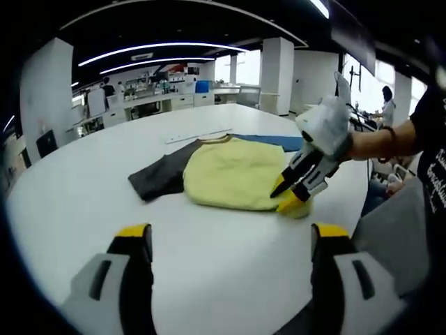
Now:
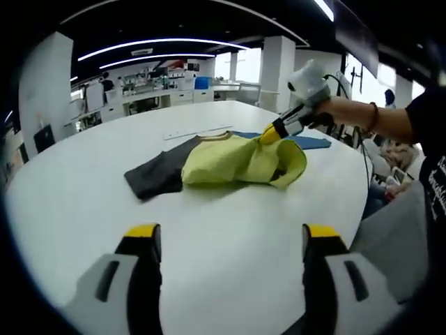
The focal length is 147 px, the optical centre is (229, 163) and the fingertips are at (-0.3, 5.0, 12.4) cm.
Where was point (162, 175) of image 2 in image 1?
[164, 177]
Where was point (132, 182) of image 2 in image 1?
[136, 184]
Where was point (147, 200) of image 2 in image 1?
[150, 201]
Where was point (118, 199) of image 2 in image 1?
[122, 201]
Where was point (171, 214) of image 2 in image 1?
[174, 214]
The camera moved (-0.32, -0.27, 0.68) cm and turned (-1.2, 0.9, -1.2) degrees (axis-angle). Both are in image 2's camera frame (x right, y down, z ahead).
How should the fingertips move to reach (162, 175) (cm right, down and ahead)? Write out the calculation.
Match in image 1: (164, 177)
Lens distortion: small
With the camera's turn undone = (164, 177) rotated by (1.2, -0.9, 1.2) degrees = (161, 173)
Disparity in y = 173 - 175 = -2 px, too small to triangulate
Depth ~ 29.8 cm
Right of the camera ~ -14.8 cm
Down from the camera ~ 2.6 cm
Offset = (right, down, depth) - fingertips = (-14.8, 2.6, 29.8) - (-0.3, 5.0, 12.4) = (-14.5, -2.4, 17.4) cm
If I closed now, would that point be between the fingertips? no
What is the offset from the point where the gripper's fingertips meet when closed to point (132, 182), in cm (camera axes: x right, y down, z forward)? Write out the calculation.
Match in image 1: (136, 184)
Lens distortion: too large to triangulate
Depth ~ 27.4 cm
Right of the camera ~ -21.8 cm
Down from the camera ~ 4.2 cm
Offset = (right, down, depth) - fingertips = (-21.8, 4.2, 27.4) - (-0.3, 5.0, 12.4) = (-21.5, -0.8, 15.0) cm
If I closed now, would that point be between the fingertips? no
